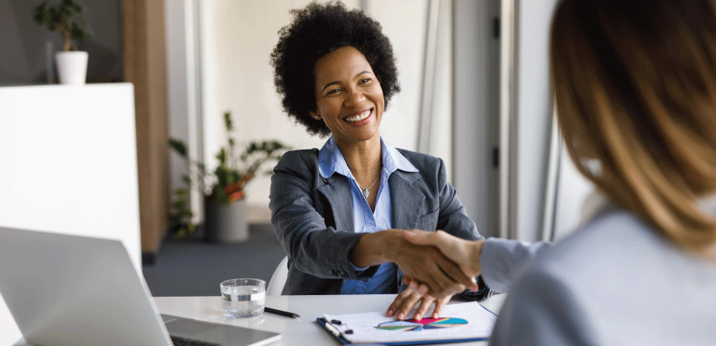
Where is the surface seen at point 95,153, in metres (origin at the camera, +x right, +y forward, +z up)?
(-1.30, 3.05, 0.09)

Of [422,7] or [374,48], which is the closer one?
[374,48]

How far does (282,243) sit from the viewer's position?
1652mm

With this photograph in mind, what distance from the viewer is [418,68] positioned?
4.74m

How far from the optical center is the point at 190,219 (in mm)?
5910

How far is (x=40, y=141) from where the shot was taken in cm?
235

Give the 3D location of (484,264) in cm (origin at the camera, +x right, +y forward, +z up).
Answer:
(25, 121, -18)

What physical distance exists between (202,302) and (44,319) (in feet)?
1.44

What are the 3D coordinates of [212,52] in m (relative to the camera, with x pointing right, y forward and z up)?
(-1.42, 5.97, 1.17)

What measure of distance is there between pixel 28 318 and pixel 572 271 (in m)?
0.97

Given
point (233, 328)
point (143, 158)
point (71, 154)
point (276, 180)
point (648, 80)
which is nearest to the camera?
point (648, 80)

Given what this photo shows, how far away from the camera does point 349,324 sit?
49.3 inches

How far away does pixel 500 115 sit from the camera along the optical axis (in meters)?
4.22

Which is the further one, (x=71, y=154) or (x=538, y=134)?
(x=538, y=134)

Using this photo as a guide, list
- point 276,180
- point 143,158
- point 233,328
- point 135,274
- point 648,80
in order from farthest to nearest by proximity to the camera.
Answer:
point 143,158 → point 276,180 → point 233,328 → point 135,274 → point 648,80

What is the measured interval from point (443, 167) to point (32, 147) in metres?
1.50

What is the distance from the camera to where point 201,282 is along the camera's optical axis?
4.29 metres

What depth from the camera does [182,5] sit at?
5.86 metres

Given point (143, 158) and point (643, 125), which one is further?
point (143, 158)

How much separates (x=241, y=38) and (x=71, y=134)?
336 cm

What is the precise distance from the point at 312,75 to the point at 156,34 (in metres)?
3.58

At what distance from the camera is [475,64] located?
4.27 m

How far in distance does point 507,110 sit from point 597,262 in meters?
3.75
